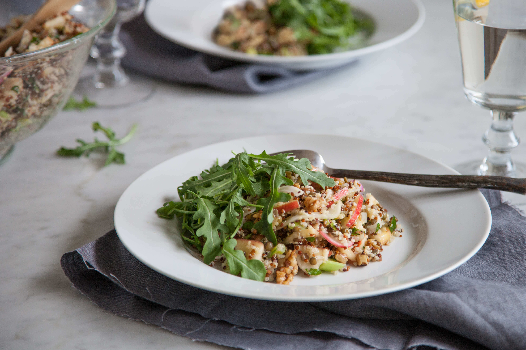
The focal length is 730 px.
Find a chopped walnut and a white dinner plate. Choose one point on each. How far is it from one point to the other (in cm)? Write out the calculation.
Chopped walnut: pixel (287, 268), depth ~ 49.9 cm
White dinner plate: pixel (401, 263), depth ~ 51.7 cm
Difference across the image ~ 8.1 cm
Depth difference = 51.7 - 49.9 = 1.8 cm
Straight-line distance = sqrt(difference across the image**2 + depth difference**2) = sqrt(8.1**2 + 1.8**2) = 8.3 cm
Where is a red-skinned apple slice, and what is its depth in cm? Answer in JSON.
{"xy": [336, 241], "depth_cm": 51.7}
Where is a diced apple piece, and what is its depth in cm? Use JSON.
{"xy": [355, 212], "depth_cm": 53.3}
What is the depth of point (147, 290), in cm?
50.4
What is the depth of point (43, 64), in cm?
60.6
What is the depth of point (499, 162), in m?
0.634
